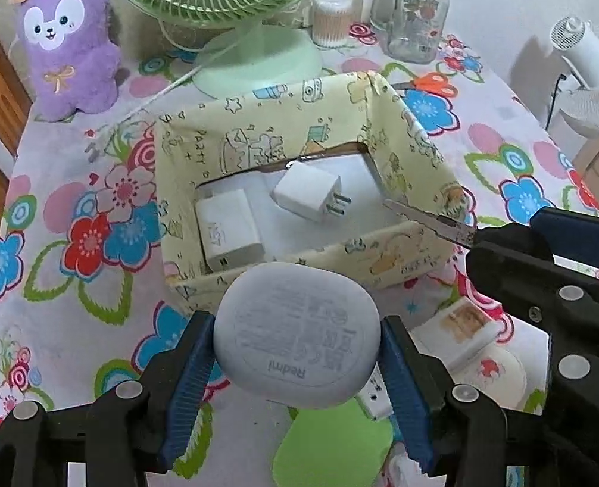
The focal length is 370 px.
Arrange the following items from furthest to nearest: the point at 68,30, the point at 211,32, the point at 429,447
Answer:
the point at 211,32
the point at 68,30
the point at 429,447

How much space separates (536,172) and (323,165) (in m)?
0.263

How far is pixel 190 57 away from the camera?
1.524 feet

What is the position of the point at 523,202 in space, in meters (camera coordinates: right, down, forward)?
(0.245, -0.042, 0.344)

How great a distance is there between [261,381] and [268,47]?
17.45 inches

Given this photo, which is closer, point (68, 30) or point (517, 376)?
point (517, 376)

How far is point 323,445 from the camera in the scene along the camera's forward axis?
23.3 cm

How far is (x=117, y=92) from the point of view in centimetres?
42.0

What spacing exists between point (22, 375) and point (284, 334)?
0.983 ft

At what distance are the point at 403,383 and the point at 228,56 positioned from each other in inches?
17.47

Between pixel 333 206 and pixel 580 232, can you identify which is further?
pixel 333 206

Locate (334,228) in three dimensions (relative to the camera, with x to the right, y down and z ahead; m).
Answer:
(0.031, -0.013, 0.318)

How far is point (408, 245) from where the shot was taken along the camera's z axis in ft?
0.736

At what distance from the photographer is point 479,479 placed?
1.98 inches

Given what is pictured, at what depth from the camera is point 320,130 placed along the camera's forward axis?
31.8 centimetres

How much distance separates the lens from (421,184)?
26.5cm

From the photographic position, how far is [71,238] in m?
0.318

